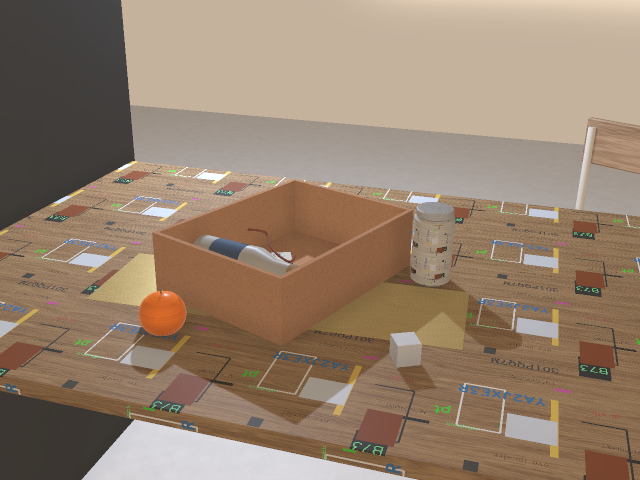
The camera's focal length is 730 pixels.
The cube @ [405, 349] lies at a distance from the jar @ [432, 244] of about 0.29 meters.
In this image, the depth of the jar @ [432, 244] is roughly 1.35 meters.
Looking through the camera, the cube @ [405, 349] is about 1.12 meters away.
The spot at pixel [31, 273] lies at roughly 1.41 meters from the camera.
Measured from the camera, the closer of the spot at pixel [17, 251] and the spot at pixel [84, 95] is the spot at pixel [17, 251].
